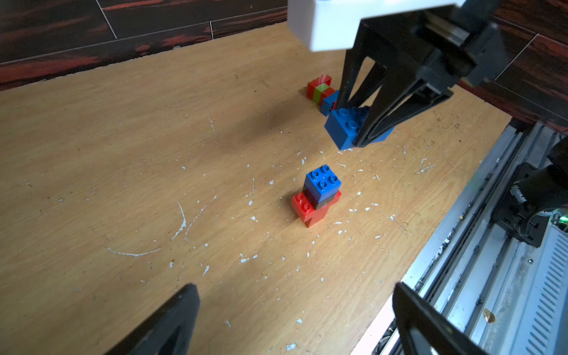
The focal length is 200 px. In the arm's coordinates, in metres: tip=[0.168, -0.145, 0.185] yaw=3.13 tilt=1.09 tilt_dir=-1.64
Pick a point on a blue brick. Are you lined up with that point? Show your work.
Blue brick: pixel (322, 182)
Spot straight below the gripper: (272, 314)
Gap right in the picture ≈ 0.049 m
Gap up in the picture ≈ 0.118 m
Picture right, in the arm's axes = (cos(yaw), sin(yaw)) = (cos(3.13), sin(3.13)) = (-1.000, 0.012)
Picture up, in the arm's axes = (-sin(yaw), cos(yaw)) = (-0.012, -1.000)
Move = gap right × picture right + gap up × picture up = 0.049 × (-1.000, 0.012) + 0.118 × (-0.012, -1.000) = (-0.050, -0.117) m
New position = tip + move = (0.168, -0.145) + (-0.050, -0.117) = (0.118, -0.262) m
Length of the move = √((-0.050)² + (-0.117)²) = 0.127 m
Lined up (within 0.02 m)? 0.127 ≥ 0.02, so no
